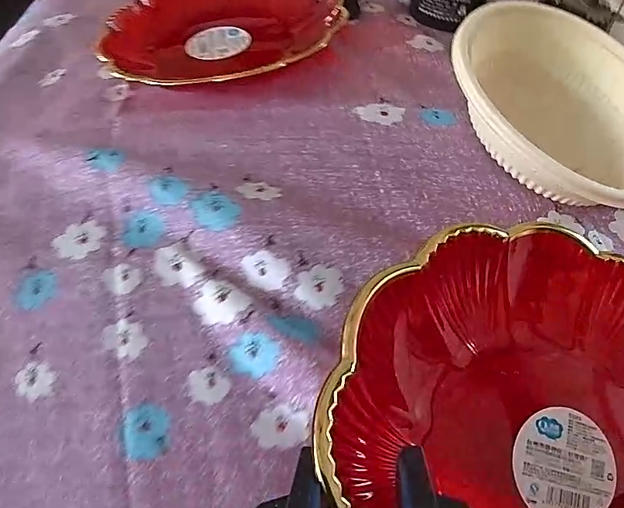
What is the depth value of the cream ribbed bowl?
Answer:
266 mm.
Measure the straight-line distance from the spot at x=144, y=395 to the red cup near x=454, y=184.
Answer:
I'd need a view that shows the red cup, and this one doesn't.
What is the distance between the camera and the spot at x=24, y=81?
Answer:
286 mm.
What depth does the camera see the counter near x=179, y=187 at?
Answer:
229 mm.
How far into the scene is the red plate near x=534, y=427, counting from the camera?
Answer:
140 mm.
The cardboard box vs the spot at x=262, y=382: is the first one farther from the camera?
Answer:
I can't answer that: there isn't a cardboard box in the photo.
